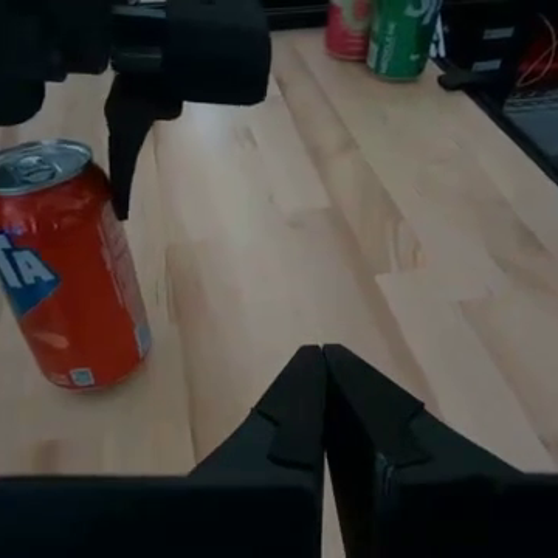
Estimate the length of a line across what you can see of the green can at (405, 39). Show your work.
Physical size ≈ 6.1 cm
Endpoints: (371, 35), (430, 42)
Size in the image = sqrt((430 - 371)^2 + (42 - 35)^2) = 59 px
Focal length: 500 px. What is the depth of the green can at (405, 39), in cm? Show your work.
Distance from the camera = focal length * physical size / size in the image = 500 * 6.1 / 59 = 51.7 cm
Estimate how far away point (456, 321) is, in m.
0.33
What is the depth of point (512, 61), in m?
0.74
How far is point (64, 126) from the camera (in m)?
0.48
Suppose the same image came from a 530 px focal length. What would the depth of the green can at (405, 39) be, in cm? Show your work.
Distance from the camera = focal length * physical size / size in the image = 530 * 6.1 / 59 = 54.8 cm
